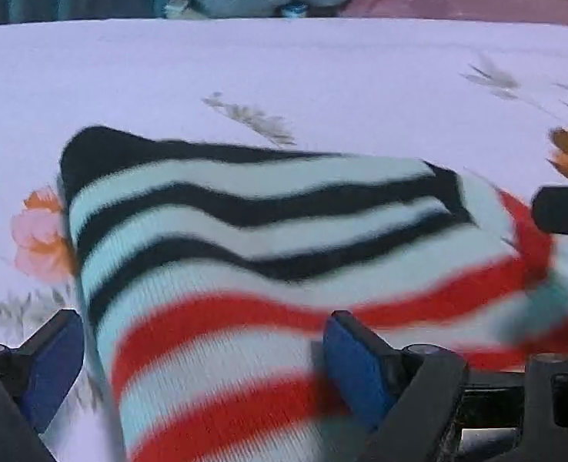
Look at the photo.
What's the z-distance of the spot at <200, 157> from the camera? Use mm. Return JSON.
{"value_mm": 248}
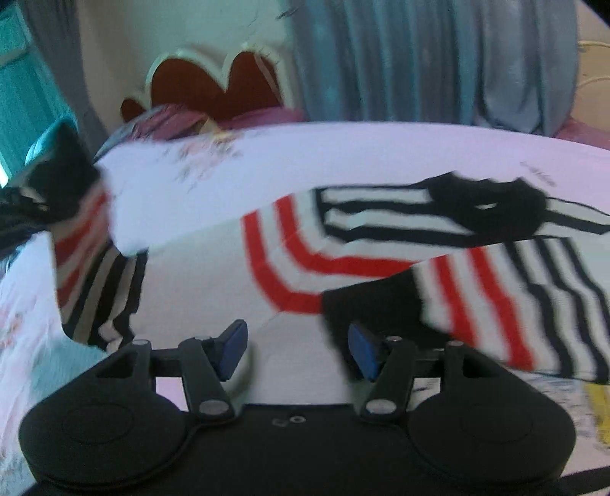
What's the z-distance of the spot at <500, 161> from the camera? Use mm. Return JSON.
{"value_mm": 298}
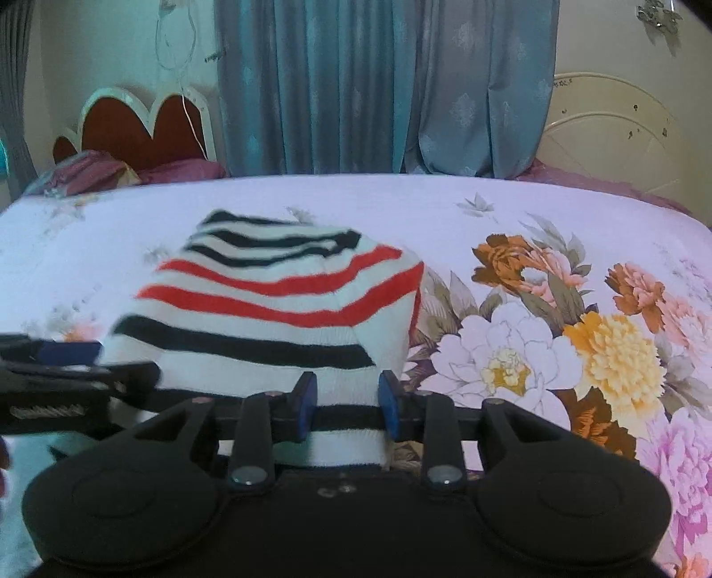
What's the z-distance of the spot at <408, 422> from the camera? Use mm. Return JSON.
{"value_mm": 95}
